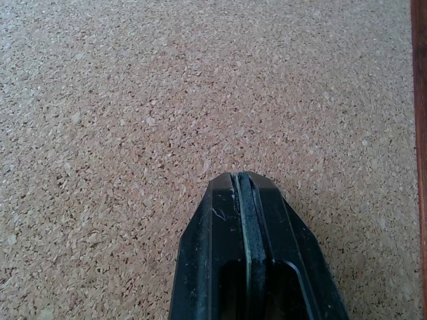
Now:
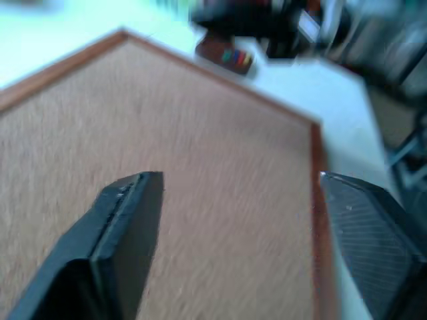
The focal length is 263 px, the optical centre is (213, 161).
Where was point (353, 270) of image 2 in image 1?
on the gripper
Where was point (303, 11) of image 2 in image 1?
out of view
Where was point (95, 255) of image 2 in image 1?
on the gripper
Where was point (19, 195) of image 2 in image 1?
[2, 74]
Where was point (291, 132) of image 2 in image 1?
out of view
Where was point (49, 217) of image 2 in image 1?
[40, 97]
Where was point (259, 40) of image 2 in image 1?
out of view
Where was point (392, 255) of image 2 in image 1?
on the gripper
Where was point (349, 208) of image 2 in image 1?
on the gripper
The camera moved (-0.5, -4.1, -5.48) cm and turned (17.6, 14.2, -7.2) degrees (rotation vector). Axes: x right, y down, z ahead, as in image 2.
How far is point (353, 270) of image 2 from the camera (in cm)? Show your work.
In image 1: it moves with the camera, so can't triangulate
Depth ≈ 7.9 cm
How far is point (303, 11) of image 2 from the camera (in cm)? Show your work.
In image 1: out of view, so can't triangulate
Depth ≈ 21.0 cm
